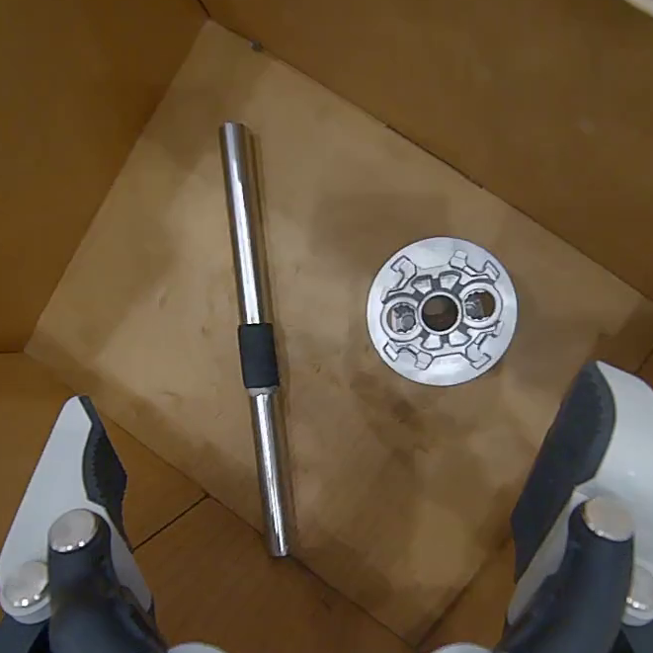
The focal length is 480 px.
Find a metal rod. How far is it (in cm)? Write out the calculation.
Pixel: (254, 342)
Endpoints: (234, 122), (279, 556)
Apparent size = √((279 - 234)² + (556 - 122)²) = 436 px
Physical size ≈ 22.7 cm
Depth = focal length × physical size / apparent size = 480 × 22.7 / 436 = 25.0 cm
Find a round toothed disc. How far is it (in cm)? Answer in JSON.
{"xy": [441, 312], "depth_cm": 24.4}
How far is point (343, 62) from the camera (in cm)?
20.7
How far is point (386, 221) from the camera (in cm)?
24.9
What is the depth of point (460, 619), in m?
0.237
